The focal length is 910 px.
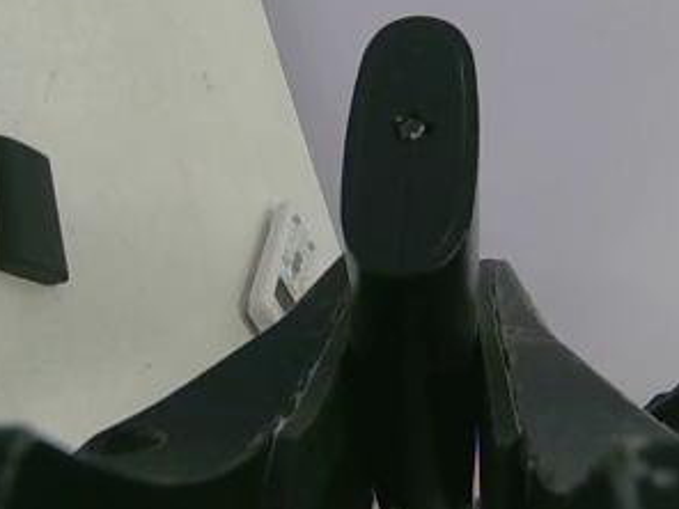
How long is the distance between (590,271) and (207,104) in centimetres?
37.6

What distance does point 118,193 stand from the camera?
50.2 cm

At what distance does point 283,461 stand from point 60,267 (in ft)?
1.21

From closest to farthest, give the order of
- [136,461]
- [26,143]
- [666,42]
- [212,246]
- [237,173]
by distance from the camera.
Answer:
1. [136,461]
2. [26,143]
3. [212,246]
4. [237,173]
5. [666,42]

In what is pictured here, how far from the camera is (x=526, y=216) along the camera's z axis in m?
0.81

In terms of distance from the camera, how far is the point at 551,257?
81.1 centimetres

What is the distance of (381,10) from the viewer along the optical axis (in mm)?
835

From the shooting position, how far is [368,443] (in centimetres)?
11.3

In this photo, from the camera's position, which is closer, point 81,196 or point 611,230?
point 81,196

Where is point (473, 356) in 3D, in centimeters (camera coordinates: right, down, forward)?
(1.5, 1.1, 10.1)

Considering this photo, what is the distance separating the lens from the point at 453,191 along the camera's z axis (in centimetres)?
8.9

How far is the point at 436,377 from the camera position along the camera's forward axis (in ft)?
0.32

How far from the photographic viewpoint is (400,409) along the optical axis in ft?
0.34

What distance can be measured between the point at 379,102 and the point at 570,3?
74.9 centimetres

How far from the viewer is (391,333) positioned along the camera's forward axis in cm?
9.2

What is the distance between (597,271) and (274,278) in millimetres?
333

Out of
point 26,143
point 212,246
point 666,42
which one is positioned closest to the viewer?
point 26,143

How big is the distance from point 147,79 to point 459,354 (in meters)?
0.51

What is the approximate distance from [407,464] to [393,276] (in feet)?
0.12

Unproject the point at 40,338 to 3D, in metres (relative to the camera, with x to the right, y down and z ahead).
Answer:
(-0.126, 0.035, 0.408)

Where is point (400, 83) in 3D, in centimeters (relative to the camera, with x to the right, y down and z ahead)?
(0.7, -1.9, 9.8)

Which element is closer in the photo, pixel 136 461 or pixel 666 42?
pixel 136 461

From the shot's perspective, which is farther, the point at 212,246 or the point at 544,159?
the point at 544,159
